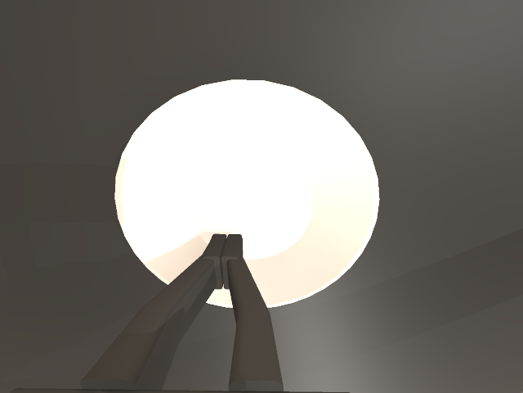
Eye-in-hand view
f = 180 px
[request] What's the distance to the point at (258,78) from the camera position in millimeters?
[reply] 94 mm
[request] What's the offset between my fingertips and the plate at pixel (249,187), per axis of my own frame in millimeters?
[reply] 15 mm right; 42 mm up; 8 mm forward
[request] Tell me which way, left or right, the TCP should go for the point at (356,265).
[reply] right
